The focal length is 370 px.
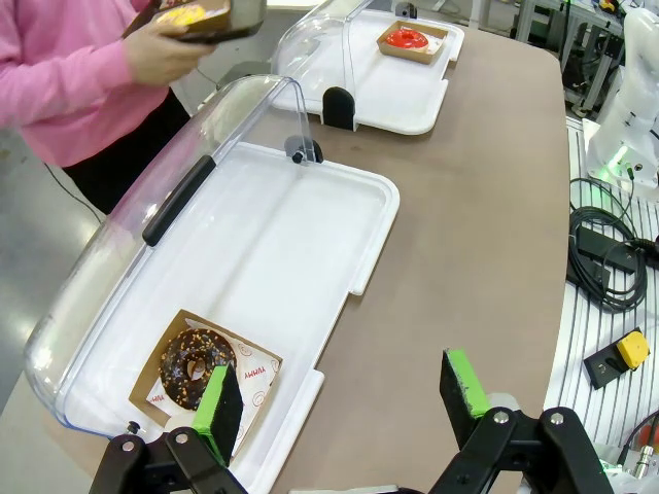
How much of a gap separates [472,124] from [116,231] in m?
0.573

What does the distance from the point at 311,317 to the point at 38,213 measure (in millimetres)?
2237

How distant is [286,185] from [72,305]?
0.348 m

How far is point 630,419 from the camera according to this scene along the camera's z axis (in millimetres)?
435

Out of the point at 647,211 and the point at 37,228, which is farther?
the point at 37,228

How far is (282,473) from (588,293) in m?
0.594

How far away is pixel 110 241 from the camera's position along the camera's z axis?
0.294 m

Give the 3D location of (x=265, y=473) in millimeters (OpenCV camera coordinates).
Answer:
(-63, 218, 319)

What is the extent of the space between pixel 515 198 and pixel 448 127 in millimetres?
175

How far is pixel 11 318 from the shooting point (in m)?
1.411

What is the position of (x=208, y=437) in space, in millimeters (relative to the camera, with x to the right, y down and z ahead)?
(-35, 55, 97)

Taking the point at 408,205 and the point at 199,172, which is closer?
the point at 199,172

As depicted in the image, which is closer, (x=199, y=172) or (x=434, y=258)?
(x=199, y=172)

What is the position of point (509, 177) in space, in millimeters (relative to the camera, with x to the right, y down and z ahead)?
(283, -117, 531)

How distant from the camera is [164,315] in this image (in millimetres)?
443

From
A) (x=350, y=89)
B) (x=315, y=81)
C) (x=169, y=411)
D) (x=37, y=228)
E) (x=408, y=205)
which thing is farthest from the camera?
(x=37, y=228)

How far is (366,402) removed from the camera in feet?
1.250

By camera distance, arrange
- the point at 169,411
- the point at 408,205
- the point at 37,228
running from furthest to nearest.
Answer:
the point at 37,228 > the point at 408,205 > the point at 169,411

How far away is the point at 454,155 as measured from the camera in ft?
1.834

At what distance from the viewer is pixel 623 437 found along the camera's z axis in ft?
1.383

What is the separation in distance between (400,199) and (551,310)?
259mm

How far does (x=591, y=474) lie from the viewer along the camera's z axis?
6.1 cm

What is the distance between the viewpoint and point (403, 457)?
347 mm
